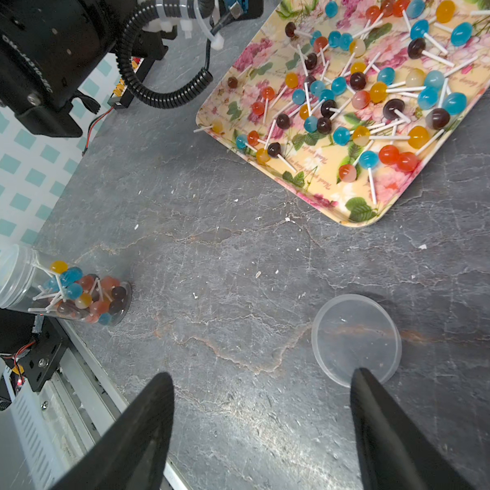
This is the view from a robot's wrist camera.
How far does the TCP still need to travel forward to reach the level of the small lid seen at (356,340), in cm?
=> about 7.6 centimetres
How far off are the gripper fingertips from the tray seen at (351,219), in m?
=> about 0.158 metres
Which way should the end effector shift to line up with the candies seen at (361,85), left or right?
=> right
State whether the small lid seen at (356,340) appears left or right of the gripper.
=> right
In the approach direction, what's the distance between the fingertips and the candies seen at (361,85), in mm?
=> about 224 millimetres
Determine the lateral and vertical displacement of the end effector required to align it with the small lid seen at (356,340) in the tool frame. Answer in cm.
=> right: 6.5 centimetres; down: 5.4 centimetres
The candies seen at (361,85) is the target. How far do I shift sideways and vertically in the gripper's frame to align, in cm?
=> right: 9.2 centimetres; up: 9.2 centimetres
